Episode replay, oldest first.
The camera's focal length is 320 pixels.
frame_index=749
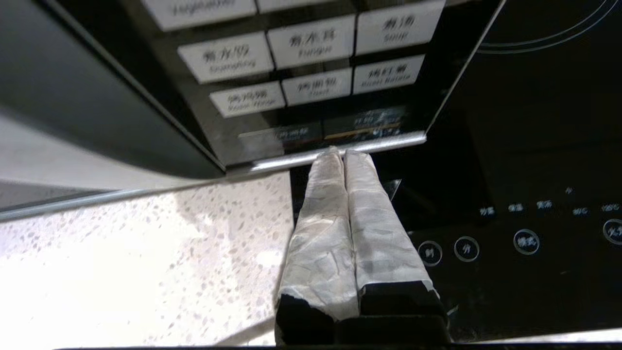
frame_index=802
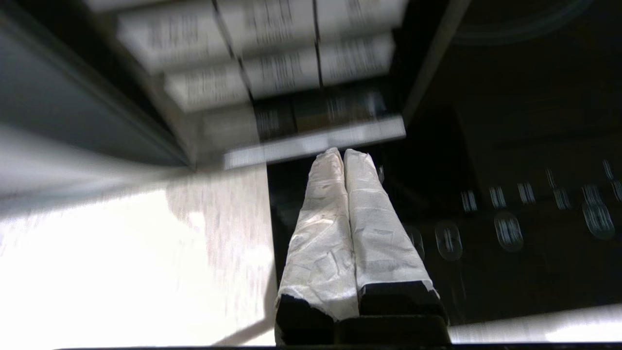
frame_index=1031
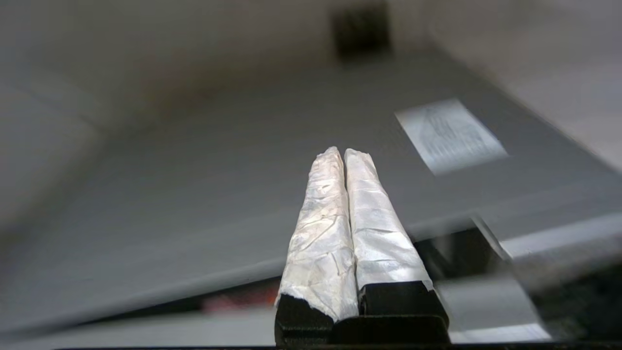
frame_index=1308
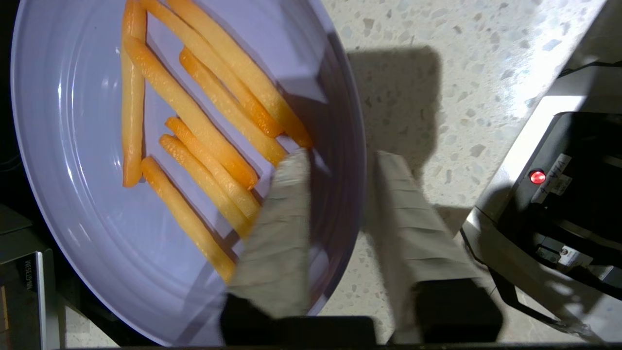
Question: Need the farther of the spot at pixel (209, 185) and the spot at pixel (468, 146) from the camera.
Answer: I'd go with the spot at pixel (209, 185).

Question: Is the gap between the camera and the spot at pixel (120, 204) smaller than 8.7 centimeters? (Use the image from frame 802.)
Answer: No.

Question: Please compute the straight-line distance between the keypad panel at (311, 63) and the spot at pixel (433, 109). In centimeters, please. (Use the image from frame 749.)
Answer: The distance is about 7.1 centimeters.

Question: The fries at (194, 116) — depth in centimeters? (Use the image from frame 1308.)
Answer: Approximately 15.2 centimeters.

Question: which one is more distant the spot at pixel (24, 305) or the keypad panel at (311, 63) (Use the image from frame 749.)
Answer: My answer is the spot at pixel (24, 305).

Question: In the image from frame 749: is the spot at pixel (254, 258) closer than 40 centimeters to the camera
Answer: Yes.

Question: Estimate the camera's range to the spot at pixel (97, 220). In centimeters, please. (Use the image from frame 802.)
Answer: The spot at pixel (97, 220) sits about 18.5 centimeters away.

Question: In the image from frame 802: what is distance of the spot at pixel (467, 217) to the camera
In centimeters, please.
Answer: Around 16.4 centimeters.

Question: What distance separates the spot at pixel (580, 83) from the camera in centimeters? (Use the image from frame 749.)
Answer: That's 18.9 centimeters.

